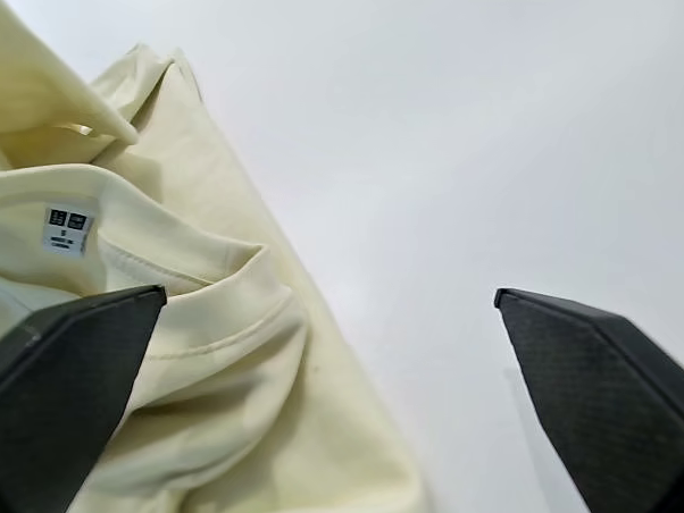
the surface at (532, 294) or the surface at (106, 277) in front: the surface at (532, 294)
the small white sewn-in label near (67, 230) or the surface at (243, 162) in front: the small white sewn-in label near (67, 230)
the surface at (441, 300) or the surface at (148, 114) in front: the surface at (441, 300)
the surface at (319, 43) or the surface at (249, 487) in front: the surface at (249, 487)
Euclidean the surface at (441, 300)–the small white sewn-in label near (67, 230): 151 millimeters
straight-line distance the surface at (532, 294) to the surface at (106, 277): 160 millimeters
